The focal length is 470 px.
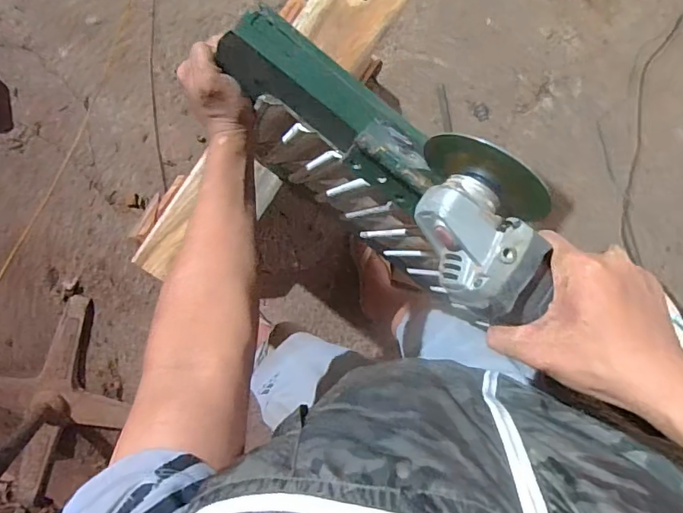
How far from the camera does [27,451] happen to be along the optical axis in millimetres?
1099

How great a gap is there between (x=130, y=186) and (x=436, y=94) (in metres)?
0.889

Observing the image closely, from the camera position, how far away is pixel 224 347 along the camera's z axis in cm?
35.9

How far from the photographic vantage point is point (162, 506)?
246 millimetres

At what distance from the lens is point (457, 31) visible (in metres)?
1.356

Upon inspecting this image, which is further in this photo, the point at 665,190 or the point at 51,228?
the point at 665,190

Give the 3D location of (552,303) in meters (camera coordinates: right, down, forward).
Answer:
(0.146, 0.032, 0.358)

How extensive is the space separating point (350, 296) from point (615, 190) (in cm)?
87.5

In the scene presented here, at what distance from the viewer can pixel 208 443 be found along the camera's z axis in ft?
0.974

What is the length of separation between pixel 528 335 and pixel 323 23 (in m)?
0.504

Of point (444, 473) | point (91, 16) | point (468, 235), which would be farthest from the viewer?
point (91, 16)

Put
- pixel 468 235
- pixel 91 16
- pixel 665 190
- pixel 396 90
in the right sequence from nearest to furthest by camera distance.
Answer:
pixel 468 235 → pixel 91 16 → pixel 396 90 → pixel 665 190

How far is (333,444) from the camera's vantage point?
0.261 metres

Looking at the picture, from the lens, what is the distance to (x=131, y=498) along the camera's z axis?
0.253 m

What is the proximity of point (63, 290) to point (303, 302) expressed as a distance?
631 mm

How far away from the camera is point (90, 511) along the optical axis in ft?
0.832

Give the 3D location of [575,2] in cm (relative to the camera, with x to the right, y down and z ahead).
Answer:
(66.8, -74.0, 142.0)

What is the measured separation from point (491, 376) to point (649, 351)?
0.630 ft

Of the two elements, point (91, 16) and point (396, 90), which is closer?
point (91, 16)

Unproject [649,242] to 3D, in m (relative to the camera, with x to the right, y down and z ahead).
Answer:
(0.935, -0.052, 1.586)

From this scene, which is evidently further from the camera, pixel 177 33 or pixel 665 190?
pixel 665 190

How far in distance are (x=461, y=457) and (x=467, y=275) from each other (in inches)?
5.22

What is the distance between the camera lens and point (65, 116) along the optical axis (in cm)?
112.0
